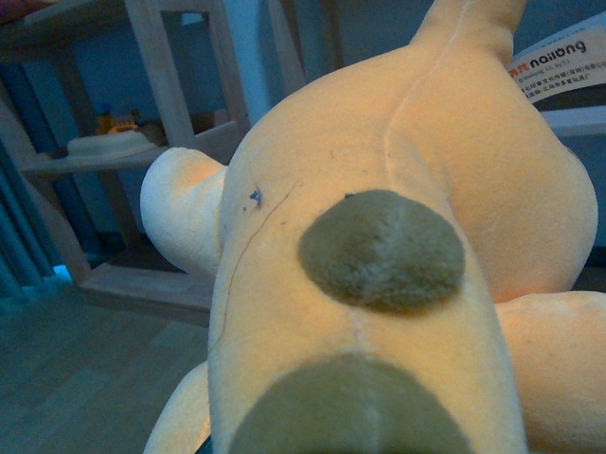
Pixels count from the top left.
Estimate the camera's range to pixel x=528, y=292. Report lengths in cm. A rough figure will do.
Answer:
10 cm, roughly.
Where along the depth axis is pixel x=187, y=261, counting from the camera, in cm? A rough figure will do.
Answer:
Its depth is about 12 cm.
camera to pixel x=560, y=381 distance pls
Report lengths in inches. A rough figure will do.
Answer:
Maybe 3 in.
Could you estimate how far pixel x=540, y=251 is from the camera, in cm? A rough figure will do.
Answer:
It's roughly 10 cm from the lens.
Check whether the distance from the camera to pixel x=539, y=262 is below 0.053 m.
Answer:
no
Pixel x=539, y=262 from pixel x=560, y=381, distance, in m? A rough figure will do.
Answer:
Just about 0.03 m.
